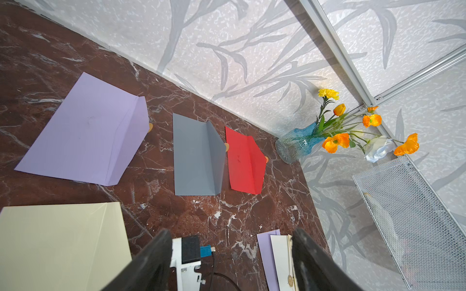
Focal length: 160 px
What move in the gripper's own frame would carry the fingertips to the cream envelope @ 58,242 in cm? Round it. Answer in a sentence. It's 24 centimeters left, 12 centimeters down and 8 centimeters forward.
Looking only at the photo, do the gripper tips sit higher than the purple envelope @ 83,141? No.
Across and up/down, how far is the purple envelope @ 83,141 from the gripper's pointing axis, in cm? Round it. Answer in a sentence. To center the purple envelope @ 83,141 on the tool axis, the gripper moves 27 centimeters left and 4 centimeters down.
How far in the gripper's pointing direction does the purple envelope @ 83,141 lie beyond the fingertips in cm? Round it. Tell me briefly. Roughly 20 centimeters.
